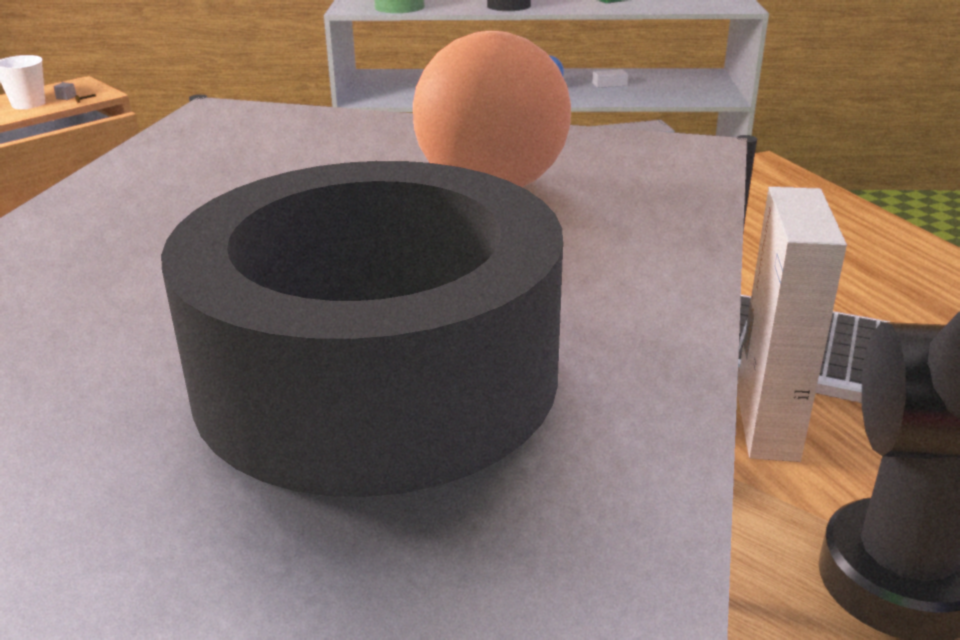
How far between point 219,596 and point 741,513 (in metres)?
0.543

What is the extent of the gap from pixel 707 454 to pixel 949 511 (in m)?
0.378

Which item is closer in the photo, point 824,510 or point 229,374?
point 229,374

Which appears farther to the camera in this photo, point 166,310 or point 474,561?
point 166,310

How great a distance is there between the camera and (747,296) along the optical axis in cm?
93.5

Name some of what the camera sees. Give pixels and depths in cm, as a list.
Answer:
- box (788, 321): 67.5 cm

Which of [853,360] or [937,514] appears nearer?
[937,514]

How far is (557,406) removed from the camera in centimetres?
27.4

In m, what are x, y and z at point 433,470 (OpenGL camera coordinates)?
(-0.012, -0.039, -0.241)

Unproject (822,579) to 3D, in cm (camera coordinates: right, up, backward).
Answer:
(22.8, -17.3, -62.6)

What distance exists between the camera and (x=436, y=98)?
37.1 centimetres

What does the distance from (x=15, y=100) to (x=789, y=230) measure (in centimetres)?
145.4

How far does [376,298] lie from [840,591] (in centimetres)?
43.2

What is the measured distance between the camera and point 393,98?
1.955 metres

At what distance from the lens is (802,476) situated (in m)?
0.723

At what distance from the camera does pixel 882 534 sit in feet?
1.931

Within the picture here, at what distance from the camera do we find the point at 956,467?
53.8 centimetres

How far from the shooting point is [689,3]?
1.870m
